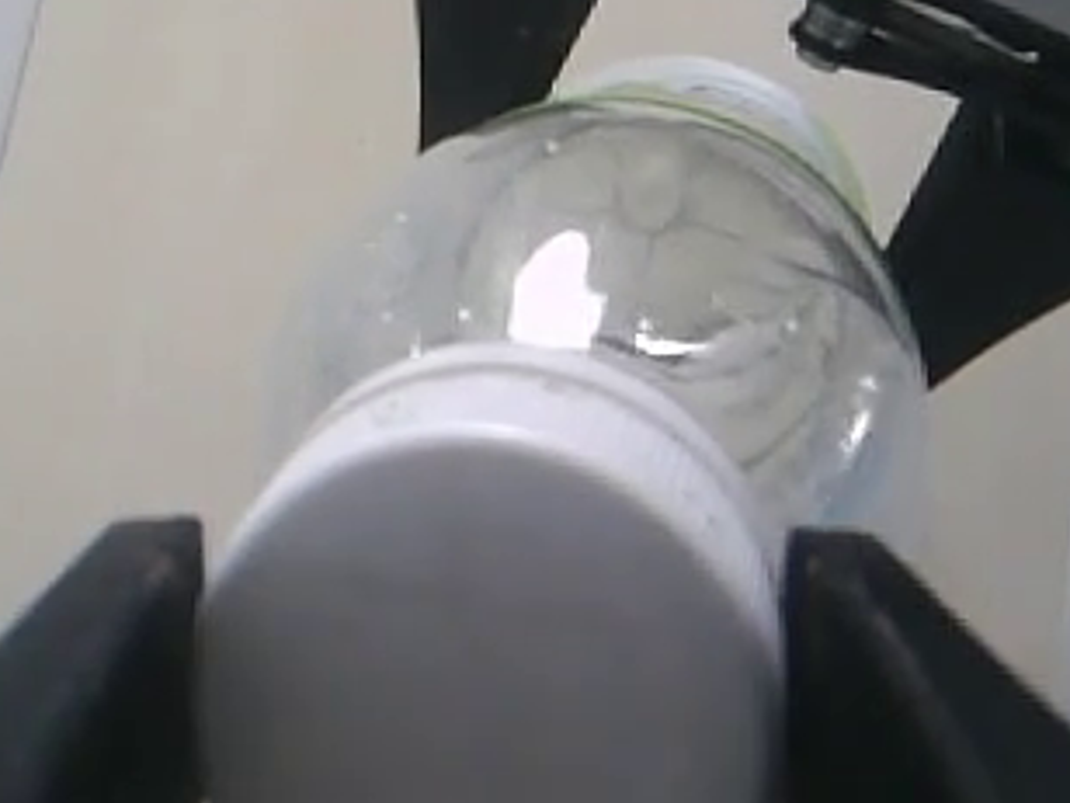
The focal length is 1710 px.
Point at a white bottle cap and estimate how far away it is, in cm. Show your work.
Pixel: (491, 641)
Opposite edges: (199, 670), (779, 670)
Size in pixels = 779 - 199 = 580 px
True size: about 3.5 cm
Depth = focal length * true size / size in pixels = 1710 * 3.5 / 580 = 10.3 cm
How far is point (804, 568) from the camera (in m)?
0.11
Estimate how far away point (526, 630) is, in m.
0.10
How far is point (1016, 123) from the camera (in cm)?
18.2
